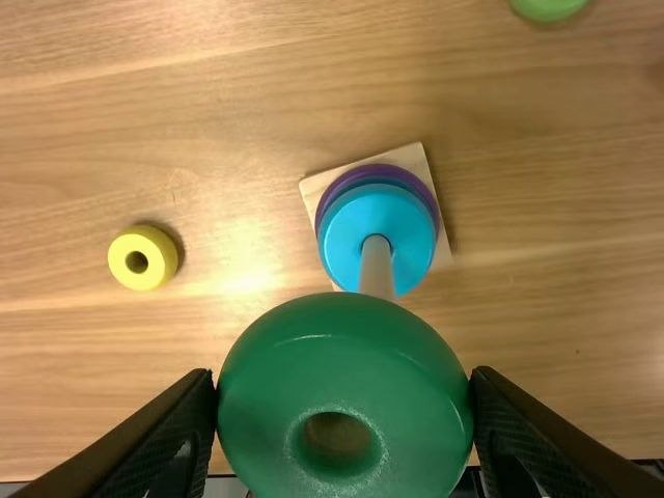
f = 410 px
Now find how far the peg at (377, 272) is from pixel (626, 403). Answer: 27.9 cm.
What is the Euclidean distance between pixel (416, 362) and pixel (125, 343)? Answer: 32.4 cm.
Could you tell me how far apart pixel (420, 476) and pixel (435, 30) really are? Answer: 25.2 cm.
Can you tell me which is farther away, pixel (420, 476) or the peg at (377, 272)? Answer: The peg at (377, 272).
Is pixel (626, 403) further away from the camera than pixel (486, 60)? Answer: Yes.
How far is pixel (486, 60) away from pixel (269, 439)? Answer: 25.6 cm.
What distance separates pixel (125, 343) from the camera? Answer: 33.5 cm.
Which is further off, pixel (269, 439) or pixel (435, 30)? Answer: Pixel (435, 30).
